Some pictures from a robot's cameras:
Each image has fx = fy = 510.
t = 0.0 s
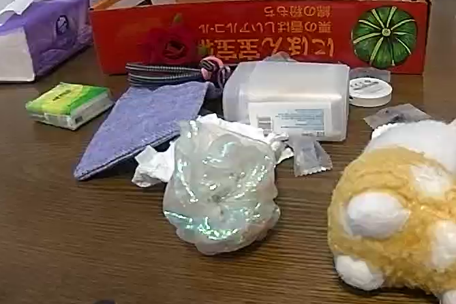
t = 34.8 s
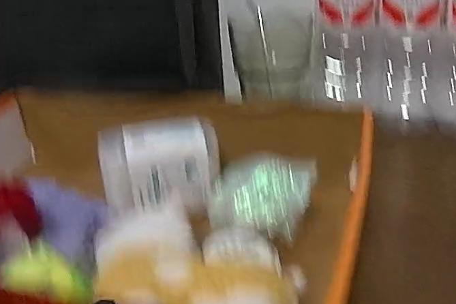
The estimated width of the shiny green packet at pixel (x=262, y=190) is 6.3 centimetres.
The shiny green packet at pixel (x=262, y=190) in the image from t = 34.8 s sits 31.3 centimetres from the camera.
